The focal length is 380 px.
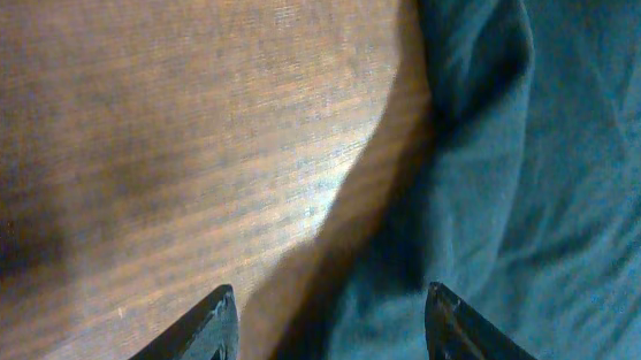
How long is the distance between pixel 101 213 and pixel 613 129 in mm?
281

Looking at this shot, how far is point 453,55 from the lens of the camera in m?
0.15

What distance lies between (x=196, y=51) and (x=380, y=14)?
0.07 meters

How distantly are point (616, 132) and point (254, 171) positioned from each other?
23.9 cm

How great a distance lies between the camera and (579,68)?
204mm

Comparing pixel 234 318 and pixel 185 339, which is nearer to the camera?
pixel 185 339

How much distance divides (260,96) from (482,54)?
9.2 centimetres

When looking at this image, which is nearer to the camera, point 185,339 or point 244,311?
point 185,339

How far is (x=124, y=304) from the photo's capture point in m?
0.11

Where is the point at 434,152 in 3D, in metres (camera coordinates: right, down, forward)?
(0.044, -0.011, 0.144)

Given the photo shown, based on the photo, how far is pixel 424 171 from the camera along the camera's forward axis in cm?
14.2

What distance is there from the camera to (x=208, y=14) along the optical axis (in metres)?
0.11

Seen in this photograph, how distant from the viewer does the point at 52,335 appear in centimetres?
10.5

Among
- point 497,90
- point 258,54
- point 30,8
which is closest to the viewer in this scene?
point 30,8

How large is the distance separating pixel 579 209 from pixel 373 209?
0.501 ft

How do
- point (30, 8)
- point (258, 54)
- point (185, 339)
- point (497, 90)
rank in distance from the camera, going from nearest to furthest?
point (185, 339)
point (30, 8)
point (258, 54)
point (497, 90)

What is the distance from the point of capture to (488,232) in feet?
0.51

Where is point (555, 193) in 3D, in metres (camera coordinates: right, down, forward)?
(0.133, 0.008, 0.206)

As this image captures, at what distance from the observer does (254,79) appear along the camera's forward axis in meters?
0.12

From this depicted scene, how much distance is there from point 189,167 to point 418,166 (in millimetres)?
93

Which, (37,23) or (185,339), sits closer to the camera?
(185,339)

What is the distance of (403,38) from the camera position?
14.7cm

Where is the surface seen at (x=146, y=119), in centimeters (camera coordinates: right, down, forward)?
(-5.0, -1.8, 10.9)
